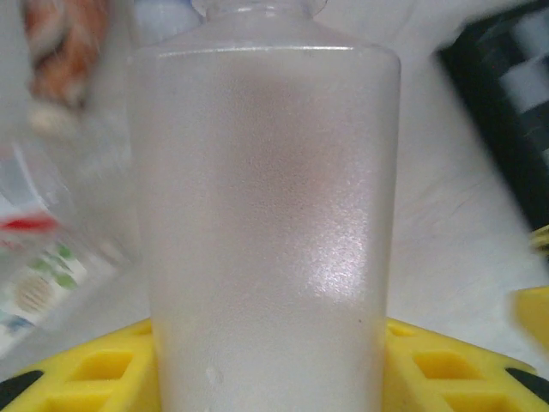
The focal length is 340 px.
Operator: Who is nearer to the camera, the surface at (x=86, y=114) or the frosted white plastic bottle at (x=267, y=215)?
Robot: the frosted white plastic bottle at (x=267, y=215)
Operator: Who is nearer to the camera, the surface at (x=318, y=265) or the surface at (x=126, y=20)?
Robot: the surface at (x=318, y=265)
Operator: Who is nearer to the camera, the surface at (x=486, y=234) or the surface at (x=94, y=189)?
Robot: the surface at (x=94, y=189)
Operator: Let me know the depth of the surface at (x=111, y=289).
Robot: 0.265m
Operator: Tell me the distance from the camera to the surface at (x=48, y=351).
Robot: 0.251m
